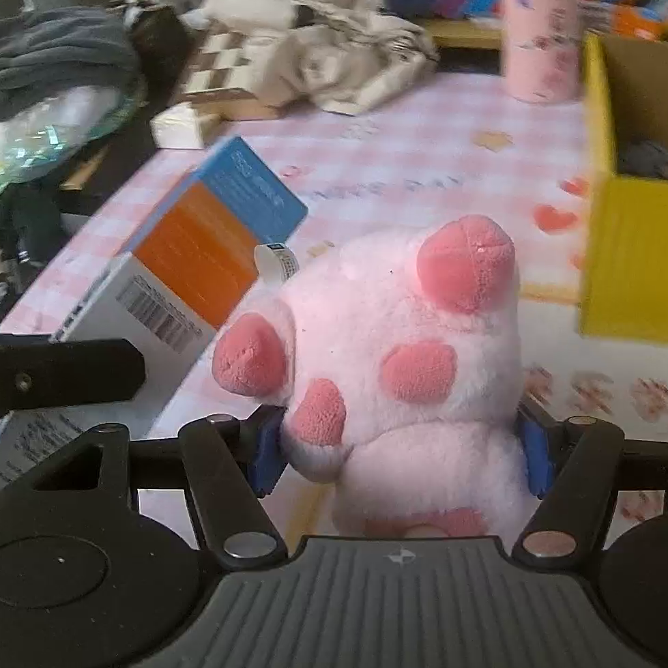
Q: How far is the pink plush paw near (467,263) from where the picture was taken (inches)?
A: The depth is 4.0 in.
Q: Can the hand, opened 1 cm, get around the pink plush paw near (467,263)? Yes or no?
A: No.
